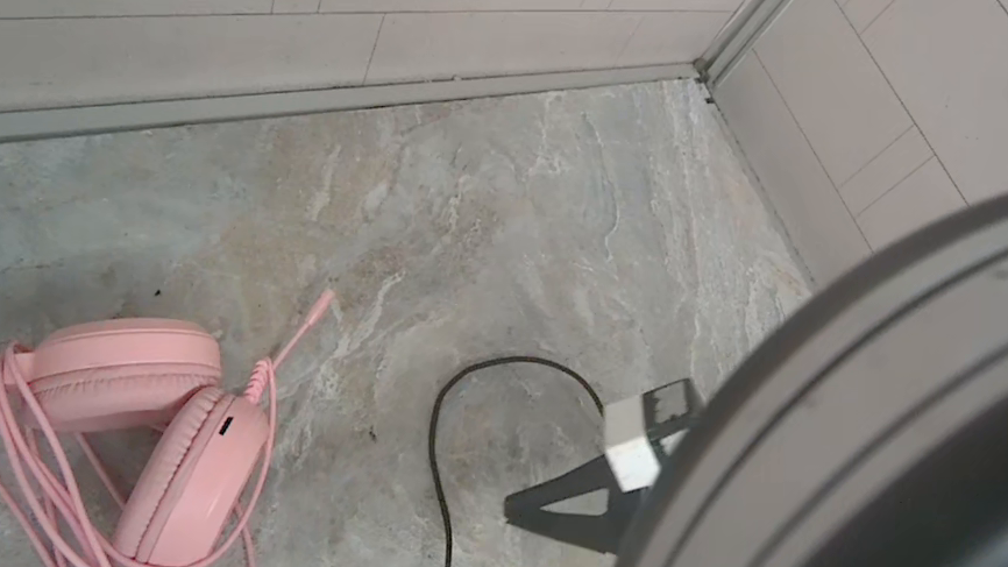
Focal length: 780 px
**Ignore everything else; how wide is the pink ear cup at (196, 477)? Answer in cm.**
roughly 5 cm

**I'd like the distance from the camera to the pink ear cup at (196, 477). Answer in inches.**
Around 17 in.

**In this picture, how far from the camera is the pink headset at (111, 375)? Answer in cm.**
Estimated at 43 cm.

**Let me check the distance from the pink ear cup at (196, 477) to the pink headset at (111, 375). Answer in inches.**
I'd say 3 in.

